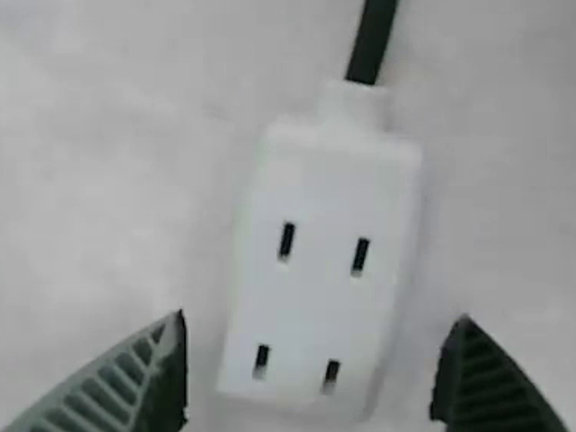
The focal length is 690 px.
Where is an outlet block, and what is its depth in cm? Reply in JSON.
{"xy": [335, 228], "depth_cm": 11.4}
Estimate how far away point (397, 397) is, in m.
0.143
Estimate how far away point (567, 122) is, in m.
0.123
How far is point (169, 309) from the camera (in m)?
0.143
